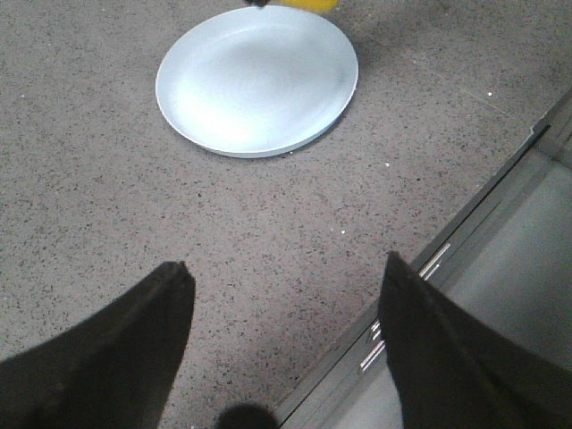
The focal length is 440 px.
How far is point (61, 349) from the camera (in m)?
0.074
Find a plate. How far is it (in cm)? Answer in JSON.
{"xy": [256, 80], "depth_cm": 41.7}
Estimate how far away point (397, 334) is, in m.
0.107
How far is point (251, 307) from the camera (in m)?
0.307
